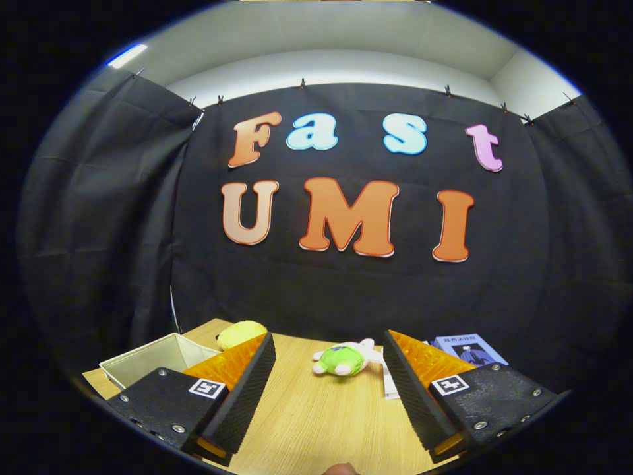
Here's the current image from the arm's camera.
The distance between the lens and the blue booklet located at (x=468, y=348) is 43 centimeters.
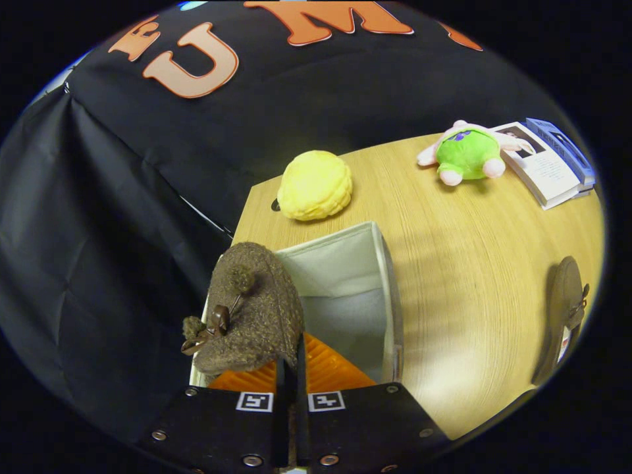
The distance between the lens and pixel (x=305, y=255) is 21 centimeters.
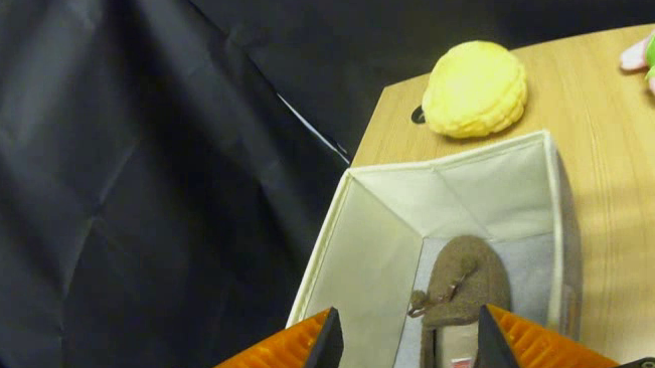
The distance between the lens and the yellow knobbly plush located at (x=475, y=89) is 38 centimeters.
